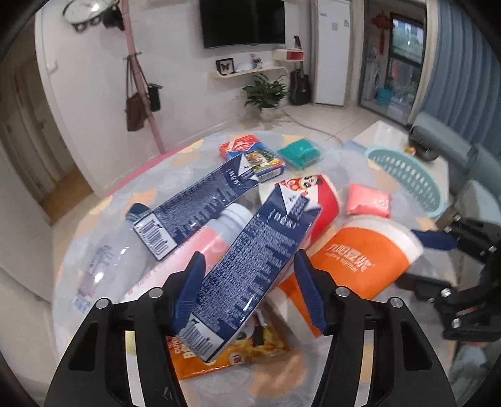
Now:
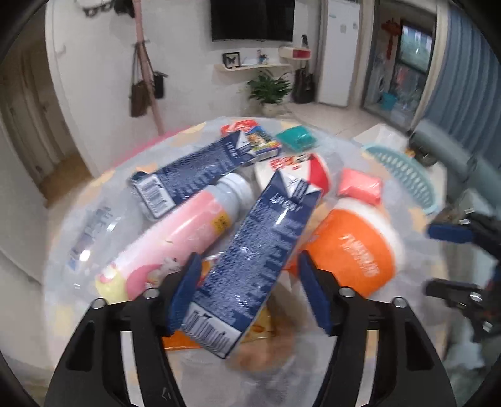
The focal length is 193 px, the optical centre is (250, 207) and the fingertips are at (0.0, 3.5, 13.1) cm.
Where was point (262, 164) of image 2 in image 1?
[266, 186]
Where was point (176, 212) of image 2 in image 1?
[178, 253]
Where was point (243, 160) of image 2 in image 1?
[246, 187]
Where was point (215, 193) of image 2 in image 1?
[218, 229]
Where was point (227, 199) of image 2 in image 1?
[231, 234]
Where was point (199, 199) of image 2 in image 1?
[201, 237]
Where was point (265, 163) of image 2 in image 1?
[268, 185]
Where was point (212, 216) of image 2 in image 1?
[217, 255]
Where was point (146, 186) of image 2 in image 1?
[144, 228]
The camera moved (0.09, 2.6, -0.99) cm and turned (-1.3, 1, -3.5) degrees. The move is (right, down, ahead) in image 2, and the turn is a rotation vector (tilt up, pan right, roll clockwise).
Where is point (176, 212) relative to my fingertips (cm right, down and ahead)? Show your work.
In image 1: (178, 253)
Lens distortion: too large to triangulate
Depth ≈ 15.5 cm
Right of the camera ≈ -6.3 cm
Down from the camera ≈ 0.4 cm
Offset = (right, down, depth) - fingertips = (-6.3, 0.4, 15.5) - (0.0, 3.5, 13.1) = (-6.3, -3.1, 2.4) cm
Is that point where the fingertips would close? no
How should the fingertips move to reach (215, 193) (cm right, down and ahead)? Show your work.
In image 1: (218, 229)
Lens distortion: small
Without the rotation = (218, 229) rotated by (1.3, -1, 3.5) degrees = (213, 223)
Parallax in y = 223 - 193 = 30 px
Pixels from centre = 223 - 207 = 16 px
Depth = (focal length * move down - pixels from centre * move ahead) / parallax = (193 * 2.6 - 16 * (-0.99)) / 30 = (501.8 - (-15.84)) / 30 = 517.64 / 30 = 17.3 cm
Right of the camera = (x - centre x) * depth / focal length = (215 - 250) * 17.3 / 193 = -3.1 cm
Down from the camera = (y - centre y) * depth / focal length = (193 - 207) * 17.3 / 193 = -1.3 cm
Offset = (right, down, depth) - fingertips = (-3.1, -1.3, 17.3) - (0.0, 3.5, 13.1) = (-3.1, -4.8, 4.2) cm
Is that point where the fingertips would close? no
